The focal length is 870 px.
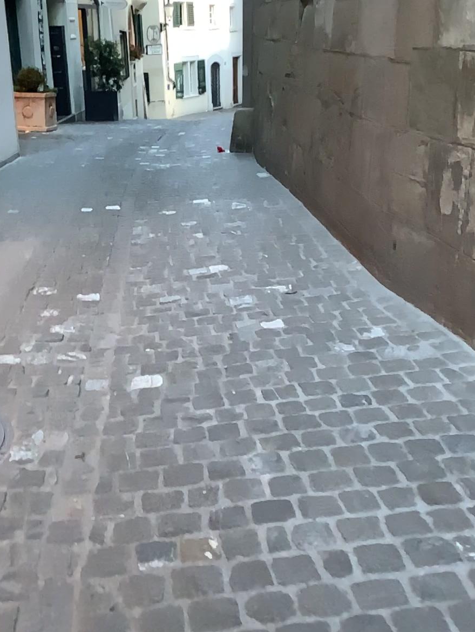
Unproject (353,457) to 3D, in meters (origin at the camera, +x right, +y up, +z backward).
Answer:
(0.32, -0.39, -2.42)

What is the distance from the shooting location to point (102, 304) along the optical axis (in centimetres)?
383

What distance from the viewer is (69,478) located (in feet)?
7.93

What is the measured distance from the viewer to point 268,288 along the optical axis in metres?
3.92

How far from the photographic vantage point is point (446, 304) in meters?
3.32

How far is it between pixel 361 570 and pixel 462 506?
14.3 inches

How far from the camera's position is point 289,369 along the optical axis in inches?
119

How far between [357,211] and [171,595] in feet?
9.25

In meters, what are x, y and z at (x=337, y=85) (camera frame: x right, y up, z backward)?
(0.55, 1.26, -4.72)

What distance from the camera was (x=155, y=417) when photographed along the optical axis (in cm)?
275

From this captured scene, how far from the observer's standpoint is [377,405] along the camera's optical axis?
2.72 metres

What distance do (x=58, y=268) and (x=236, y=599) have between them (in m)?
2.79

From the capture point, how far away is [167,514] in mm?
2217

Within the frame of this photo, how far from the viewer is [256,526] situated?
2.14 m

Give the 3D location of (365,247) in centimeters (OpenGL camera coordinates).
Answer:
(63, 34, -427)
